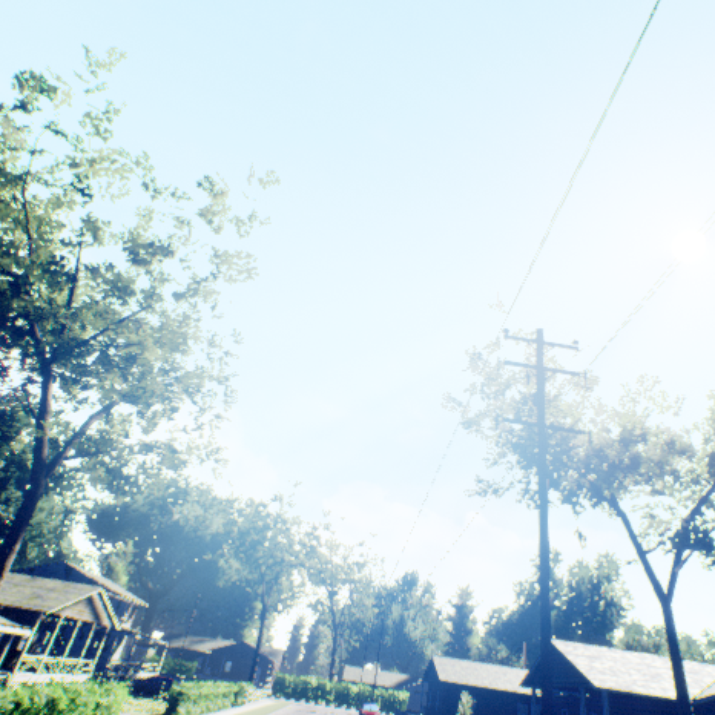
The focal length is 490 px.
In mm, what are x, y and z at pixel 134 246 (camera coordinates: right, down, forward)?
(-8217, -4056, 19663)

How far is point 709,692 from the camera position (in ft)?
66.1

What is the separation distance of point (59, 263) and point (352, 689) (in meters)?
74.7

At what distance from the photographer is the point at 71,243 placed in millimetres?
22424

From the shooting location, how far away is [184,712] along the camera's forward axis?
28.5 m

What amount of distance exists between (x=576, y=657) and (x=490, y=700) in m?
26.3

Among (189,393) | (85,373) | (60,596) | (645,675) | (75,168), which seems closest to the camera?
(75,168)

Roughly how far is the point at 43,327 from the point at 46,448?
645cm

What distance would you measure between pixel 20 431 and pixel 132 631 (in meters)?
32.0

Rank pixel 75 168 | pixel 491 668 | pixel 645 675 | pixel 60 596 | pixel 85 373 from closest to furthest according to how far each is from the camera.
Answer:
pixel 75 168
pixel 645 675
pixel 85 373
pixel 60 596
pixel 491 668

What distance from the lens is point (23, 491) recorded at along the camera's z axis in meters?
70.8

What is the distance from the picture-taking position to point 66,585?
3622 centimetres

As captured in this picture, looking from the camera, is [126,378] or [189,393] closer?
[126,378]

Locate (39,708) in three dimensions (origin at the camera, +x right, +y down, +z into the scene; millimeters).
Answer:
(-9543, 10733, 15279)

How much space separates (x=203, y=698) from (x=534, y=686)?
21.6 metres

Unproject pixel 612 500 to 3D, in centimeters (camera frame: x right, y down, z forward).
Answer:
(1161, 654, 2075)

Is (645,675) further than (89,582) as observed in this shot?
No

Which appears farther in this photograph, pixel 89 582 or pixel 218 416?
pixel 89 582

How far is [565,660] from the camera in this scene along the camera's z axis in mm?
24860

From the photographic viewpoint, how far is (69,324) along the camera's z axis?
20.7 m

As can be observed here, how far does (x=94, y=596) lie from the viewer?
121 feet

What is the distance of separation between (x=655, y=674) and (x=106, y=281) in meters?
31.5

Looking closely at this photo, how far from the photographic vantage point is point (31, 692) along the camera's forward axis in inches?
589
